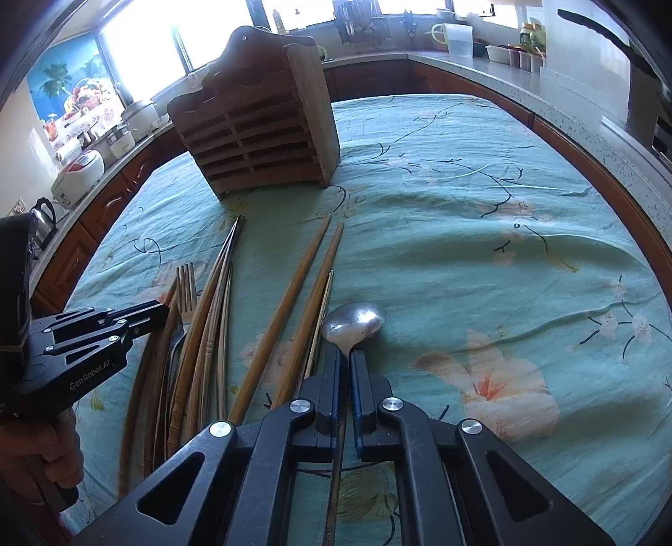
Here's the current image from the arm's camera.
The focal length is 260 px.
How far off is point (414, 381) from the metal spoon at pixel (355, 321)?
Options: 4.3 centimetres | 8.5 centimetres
4.3 centimetres
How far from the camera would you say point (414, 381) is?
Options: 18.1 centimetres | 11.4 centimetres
11.4 centimetres
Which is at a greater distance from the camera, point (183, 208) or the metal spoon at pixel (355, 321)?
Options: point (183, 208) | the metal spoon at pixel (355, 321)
point (183, 208)
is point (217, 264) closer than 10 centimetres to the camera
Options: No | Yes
No
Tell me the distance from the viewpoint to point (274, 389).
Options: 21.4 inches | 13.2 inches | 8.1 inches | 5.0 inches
5.0 inches
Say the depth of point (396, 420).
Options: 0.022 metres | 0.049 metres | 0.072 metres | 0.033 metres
0.072 metres
